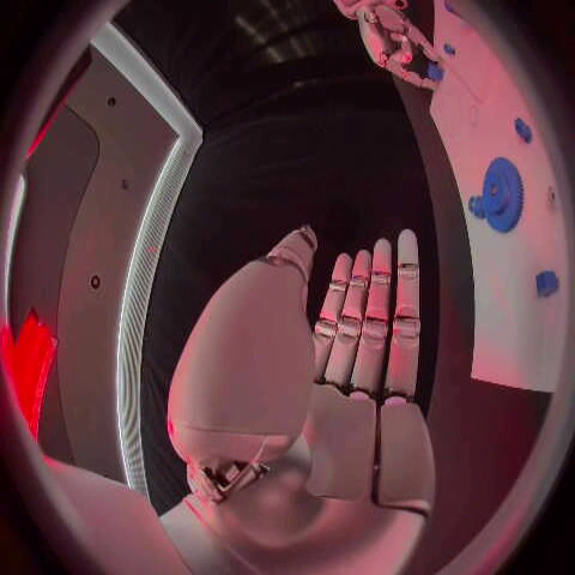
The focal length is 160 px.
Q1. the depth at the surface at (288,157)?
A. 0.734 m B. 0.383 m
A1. A.

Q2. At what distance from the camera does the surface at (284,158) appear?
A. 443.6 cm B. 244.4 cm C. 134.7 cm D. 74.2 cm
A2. D.

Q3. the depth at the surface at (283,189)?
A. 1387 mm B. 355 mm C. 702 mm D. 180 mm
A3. C.

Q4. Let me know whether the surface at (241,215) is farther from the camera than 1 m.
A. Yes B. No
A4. B.

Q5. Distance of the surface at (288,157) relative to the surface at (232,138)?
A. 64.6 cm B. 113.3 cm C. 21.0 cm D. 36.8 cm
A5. A.

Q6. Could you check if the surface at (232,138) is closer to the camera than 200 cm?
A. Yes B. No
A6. A.

